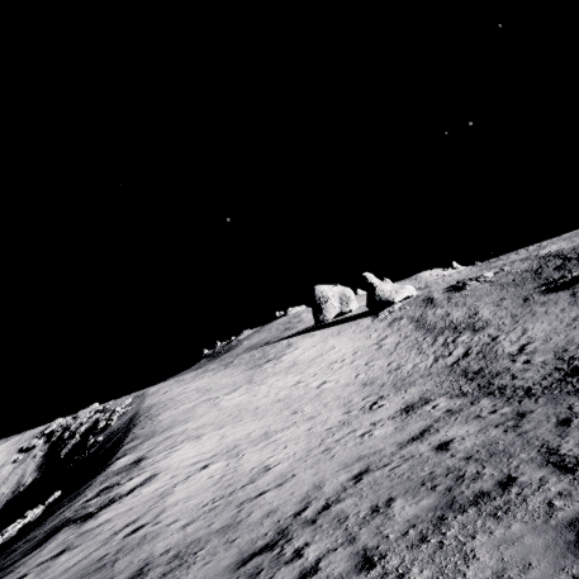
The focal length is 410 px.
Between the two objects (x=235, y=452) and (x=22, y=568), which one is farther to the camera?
(x=235, y=452)

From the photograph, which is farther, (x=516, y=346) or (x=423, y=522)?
(x=516, y=346)

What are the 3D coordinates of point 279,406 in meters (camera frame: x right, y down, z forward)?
(-0.70, 8.52, 29.70)

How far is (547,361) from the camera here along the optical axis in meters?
19.7

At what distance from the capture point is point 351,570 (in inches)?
252

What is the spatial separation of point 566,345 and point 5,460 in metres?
66.7

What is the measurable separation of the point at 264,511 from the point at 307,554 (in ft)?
12.2

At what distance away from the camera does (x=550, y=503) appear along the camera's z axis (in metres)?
6.41

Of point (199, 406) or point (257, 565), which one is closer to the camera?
point (257, 565)

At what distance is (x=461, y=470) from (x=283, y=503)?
15.6 ft

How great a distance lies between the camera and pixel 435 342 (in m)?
35.4

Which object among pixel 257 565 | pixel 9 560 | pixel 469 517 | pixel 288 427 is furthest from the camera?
pixel 288 427

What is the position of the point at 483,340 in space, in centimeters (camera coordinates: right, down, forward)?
(1475, 390, 3071)

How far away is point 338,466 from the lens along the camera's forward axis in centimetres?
1295

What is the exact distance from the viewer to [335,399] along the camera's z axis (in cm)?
2800

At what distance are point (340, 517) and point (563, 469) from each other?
445 centimetres

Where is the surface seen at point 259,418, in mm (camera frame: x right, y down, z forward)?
(-1987, 8617, 27138)

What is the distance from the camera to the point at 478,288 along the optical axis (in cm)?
4669

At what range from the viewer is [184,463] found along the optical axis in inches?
784

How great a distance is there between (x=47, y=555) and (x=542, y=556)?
14.4 metres

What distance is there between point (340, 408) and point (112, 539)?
14852mm

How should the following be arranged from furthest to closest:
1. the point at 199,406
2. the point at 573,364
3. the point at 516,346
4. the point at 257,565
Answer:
the point at 199,406 > the point at 516,346 > the point at 573,364 > the point at 257,565

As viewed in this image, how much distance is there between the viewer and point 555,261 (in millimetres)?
42978
